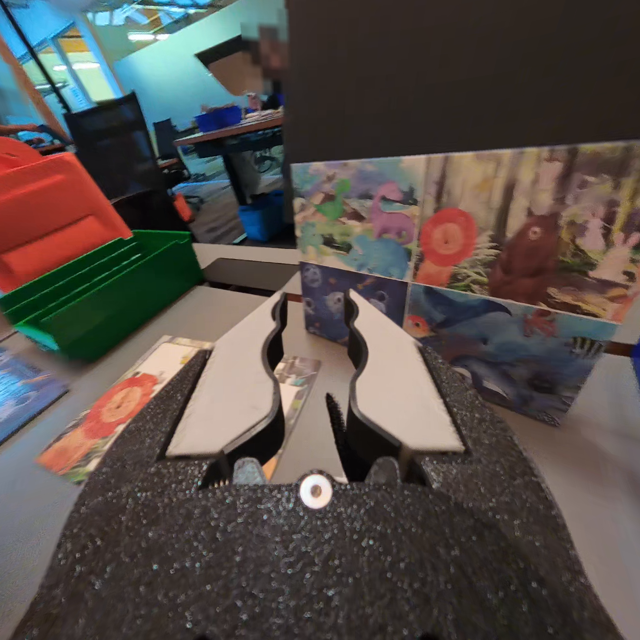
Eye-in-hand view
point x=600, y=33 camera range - 6 inches
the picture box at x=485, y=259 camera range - 9 inches
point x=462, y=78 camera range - 8 inches
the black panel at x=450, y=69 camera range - 8 inches
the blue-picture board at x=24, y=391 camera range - 17 inches
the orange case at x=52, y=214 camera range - 23 inches
